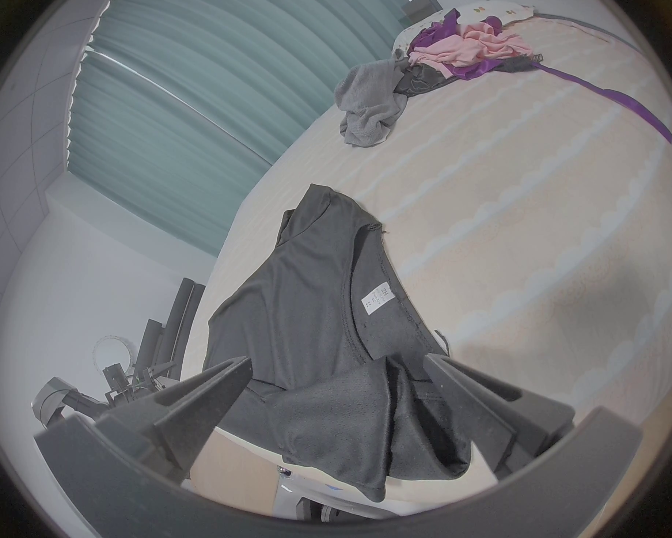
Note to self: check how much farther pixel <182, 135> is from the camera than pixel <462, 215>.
975 mm.
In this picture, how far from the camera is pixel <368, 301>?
186 mm.
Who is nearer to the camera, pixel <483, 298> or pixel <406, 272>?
Pixel <483, 298>.
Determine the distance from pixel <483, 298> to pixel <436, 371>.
79 mm.
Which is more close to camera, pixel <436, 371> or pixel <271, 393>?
Pixel <436, 371>.
